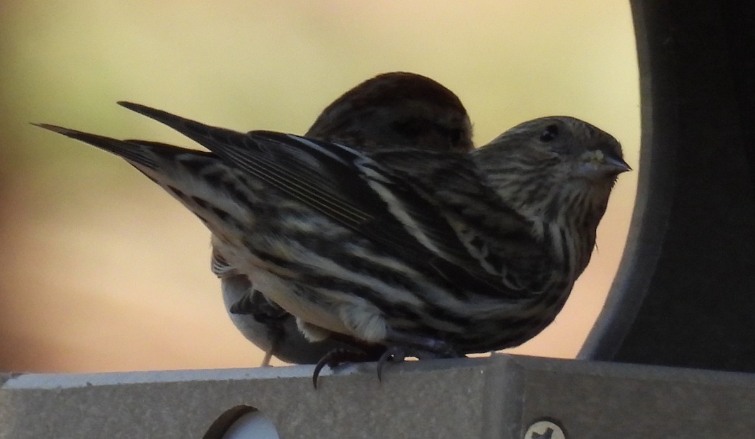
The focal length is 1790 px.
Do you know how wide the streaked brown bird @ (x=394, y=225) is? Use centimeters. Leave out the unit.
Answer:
4.1
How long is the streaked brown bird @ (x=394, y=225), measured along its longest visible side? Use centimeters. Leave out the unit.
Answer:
11.3
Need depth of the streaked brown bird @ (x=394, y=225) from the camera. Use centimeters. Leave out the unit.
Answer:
35.3
